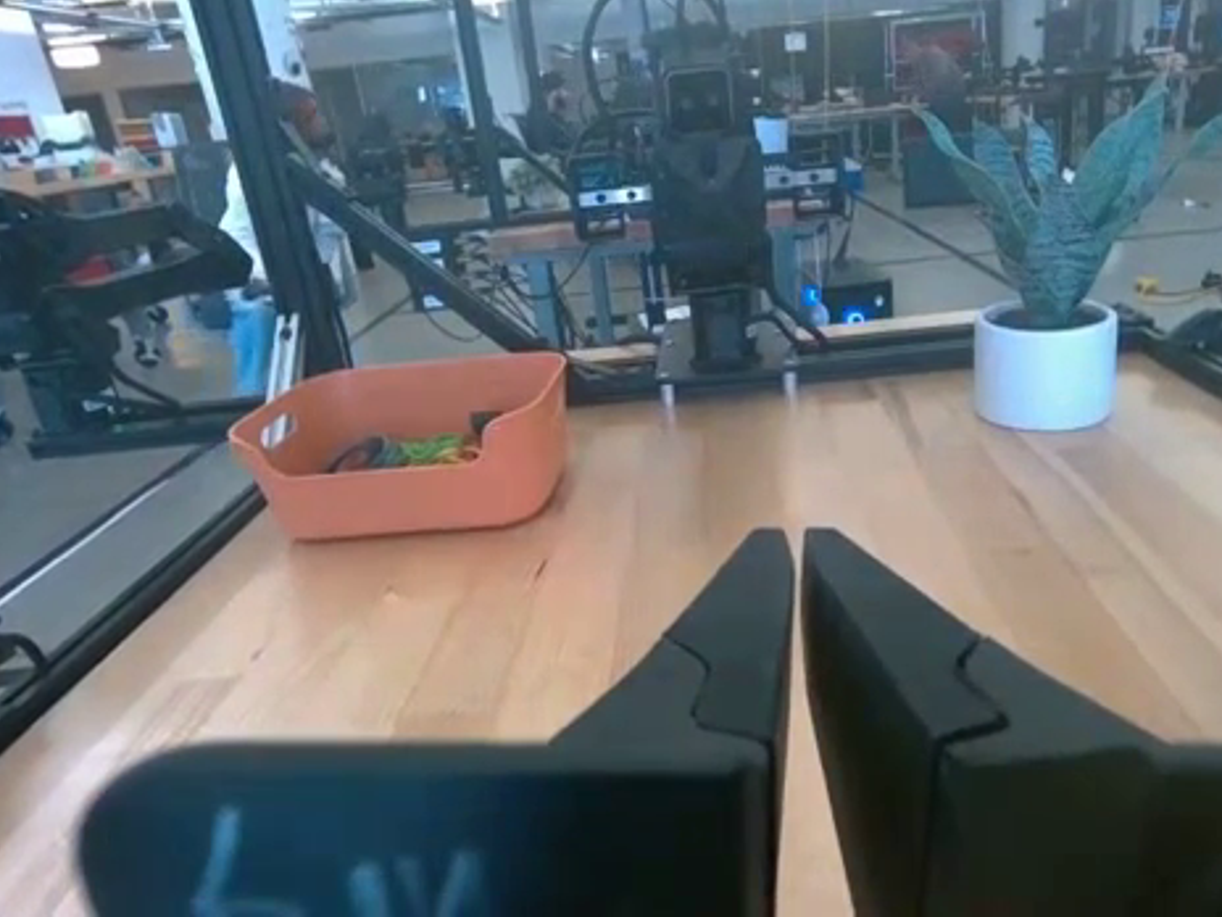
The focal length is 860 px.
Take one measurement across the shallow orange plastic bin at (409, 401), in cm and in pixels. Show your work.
True size ~ 19.7 cm
Edges: (245, 463), (565, 434)
Size in the image = sqrt((565 - 245)**2 + (463 - 434)**2) = 321 px
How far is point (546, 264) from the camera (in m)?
2.041
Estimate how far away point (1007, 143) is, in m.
0.614
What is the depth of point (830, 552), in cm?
9.6
